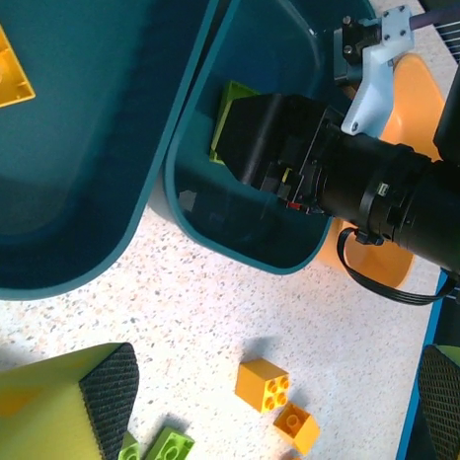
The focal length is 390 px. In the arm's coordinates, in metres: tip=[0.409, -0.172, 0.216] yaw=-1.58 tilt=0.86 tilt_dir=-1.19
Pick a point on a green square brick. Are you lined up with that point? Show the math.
Green square brick: at (172, 445)
Going straight down, the gripper lands at: (38, 240)
Gap right in the picture ≈ 0.077 m
Gap up in the picture ≈ -0.185 m
Picture right, in the arm's axes = (cos(yaw), sin(yaw)) = (cos(-1.58), sin(-1.58)) = (-0.009, -1.000)
Picture up, in the arm's axes = (-sin(yaw), cos(yaw)) = (1.000, -0.009)
Move = gap right × picture right + gap up × picture up = 0.077 × (-0.009, -1.000) + (-0.185) × (1.000, -0.009) = (-0.186, -0.075) m
Goal = tip + move = (0.409, -0.172) + (-0.186, -0.075) = (0.223, -0.247) m
Distance to move = √((-0.186)² + (-0.075)²) = 0.201 m
Lined up (within 0.02 m)? 0.201 ≥ 0.02, so no
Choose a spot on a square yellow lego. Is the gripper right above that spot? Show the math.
Square yellow lego: at (263, 385)
Going straight down, the gripper lands at: (38, 240)
Gap right in the picture ≈ 0.157 m
Gap up in the picture ≈ -0.157 m
Picture right, in the arm's axes = (cos(yaw), sin(yaw)) = (cos(-1.58), sin(-1.58)) = (-0.009, -1.000)
Picture up, in the arm's axes = (-sin(yaw), cos(yaw)) = (1.000, -0.009)
Move = gap right × picture right + gap up × picture up = 0.157 × (-0.009, -1.000) + (-0.157) × (1.000, -0.009) = (-0.158, -0.156) m
Goal = tip + move = (0.409, -0.172) + (-0.158, -0.156) = (0.251, -0.328) m
Distance to move = √((-0.158)² + (-0.156)²) = 0.222 m
Lined up (within 0.02 m)? 0.222 ≥ 0.02, so no
